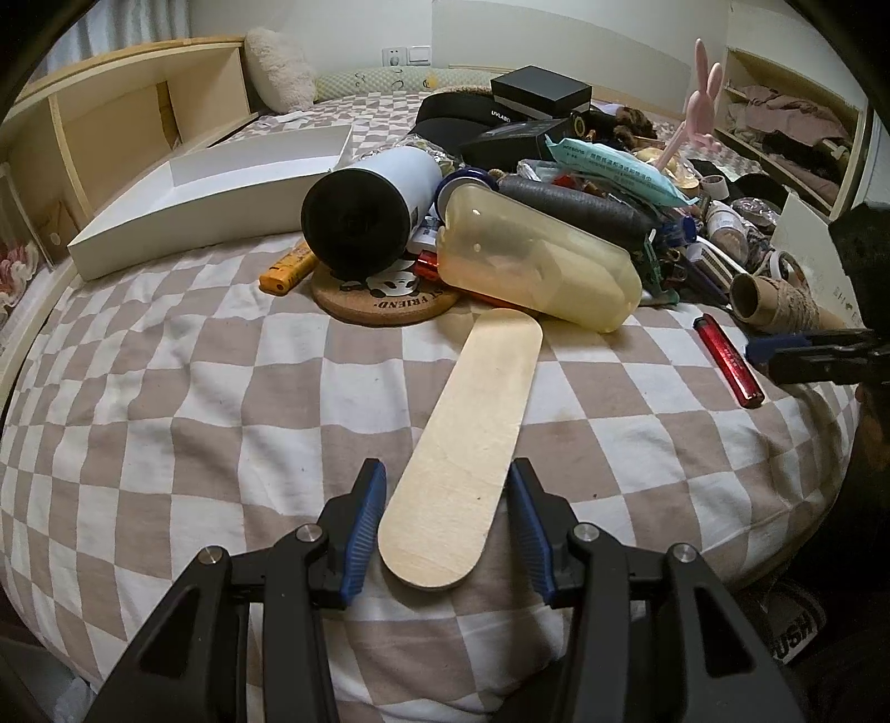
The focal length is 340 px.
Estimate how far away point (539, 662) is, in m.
0.084
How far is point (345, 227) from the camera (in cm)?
17.4
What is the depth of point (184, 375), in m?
0.141
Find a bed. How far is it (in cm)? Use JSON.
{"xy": [166, 389], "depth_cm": 13.5}
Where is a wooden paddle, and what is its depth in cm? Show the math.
Location: (461, 445)
Edge pixels: (421, 434), (510, 464)
Apparent size = sqrt((510 - 421)**2 + (464 - 434)**2) = 94 px
Physical size ~ 3.3 cm
Depth = focal length * physical size / apparent size = 340 * 3.3 / 94 = 11.9 cm
